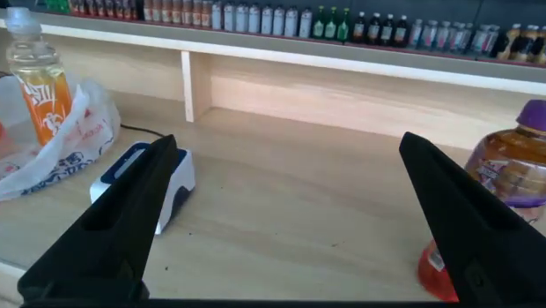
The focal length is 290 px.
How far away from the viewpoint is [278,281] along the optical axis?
333mm

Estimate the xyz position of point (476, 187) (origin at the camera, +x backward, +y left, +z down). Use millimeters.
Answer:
(-89, -62, 10)

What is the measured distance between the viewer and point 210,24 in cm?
206.2

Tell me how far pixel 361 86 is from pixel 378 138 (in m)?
0.122

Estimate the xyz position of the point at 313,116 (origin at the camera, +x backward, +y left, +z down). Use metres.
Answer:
(-0.691, -0.096, -0.090)

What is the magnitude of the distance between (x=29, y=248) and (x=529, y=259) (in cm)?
46.3

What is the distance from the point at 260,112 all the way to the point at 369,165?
0.302m

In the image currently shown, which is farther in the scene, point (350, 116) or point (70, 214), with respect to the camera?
point (350, 116)

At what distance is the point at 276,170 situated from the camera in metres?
0.519

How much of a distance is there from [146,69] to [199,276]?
23.59 inches

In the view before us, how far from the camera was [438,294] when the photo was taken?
32.3 cm

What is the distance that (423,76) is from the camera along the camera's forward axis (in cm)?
50.5

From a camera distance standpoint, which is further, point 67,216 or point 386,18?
point 386,18

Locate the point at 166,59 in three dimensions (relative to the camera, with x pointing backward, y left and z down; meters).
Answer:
(-0.711, 0.265, -0.233)

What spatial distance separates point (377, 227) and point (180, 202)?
288 millimetres

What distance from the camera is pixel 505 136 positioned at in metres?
0.254

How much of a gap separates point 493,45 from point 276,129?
185.0cm

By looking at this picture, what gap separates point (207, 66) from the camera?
68.0 centimetres

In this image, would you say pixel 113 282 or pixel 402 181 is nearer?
pixel 113 282

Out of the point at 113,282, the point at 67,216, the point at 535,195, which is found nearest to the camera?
the point at 113,282

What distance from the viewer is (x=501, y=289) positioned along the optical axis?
0.070 metres

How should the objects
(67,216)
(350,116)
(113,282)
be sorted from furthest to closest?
1. (350,116)
2. (67,216)
3. (113,282)

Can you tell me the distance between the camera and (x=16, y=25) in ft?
1.374
